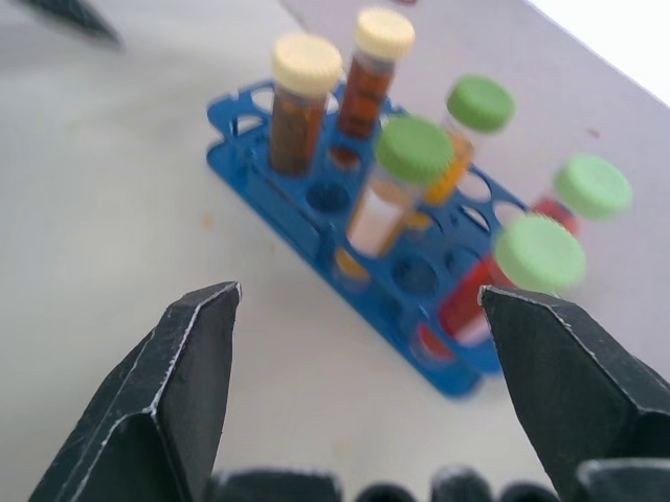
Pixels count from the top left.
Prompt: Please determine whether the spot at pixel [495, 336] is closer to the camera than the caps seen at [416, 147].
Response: yes

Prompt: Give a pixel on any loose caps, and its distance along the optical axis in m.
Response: no loose caps visible

